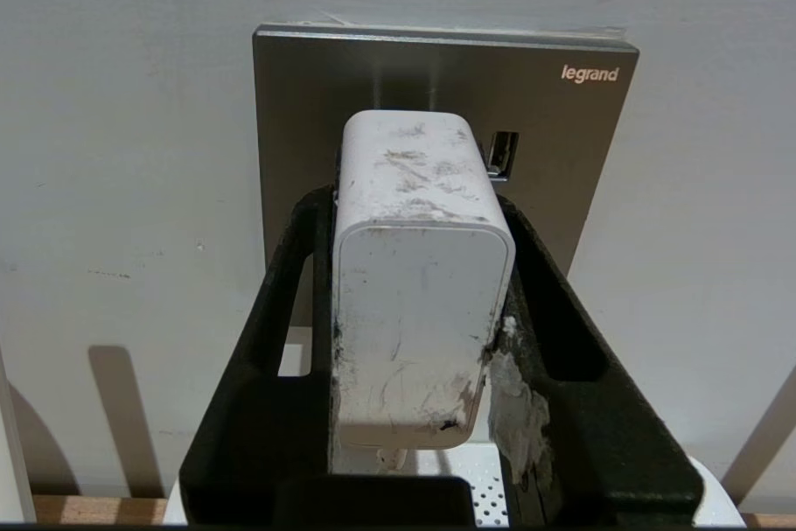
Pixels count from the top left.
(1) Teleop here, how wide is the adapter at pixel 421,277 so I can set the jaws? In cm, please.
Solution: Roughly 3.1cm
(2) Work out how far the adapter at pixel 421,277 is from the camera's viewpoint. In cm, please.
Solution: Roughly 9.9cm
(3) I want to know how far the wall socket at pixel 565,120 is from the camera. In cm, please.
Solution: Roughly 13.6cm
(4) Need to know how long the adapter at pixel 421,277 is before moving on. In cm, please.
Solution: Roughly 7.2cm
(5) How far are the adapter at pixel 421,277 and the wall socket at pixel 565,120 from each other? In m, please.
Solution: Roughly 0.064m
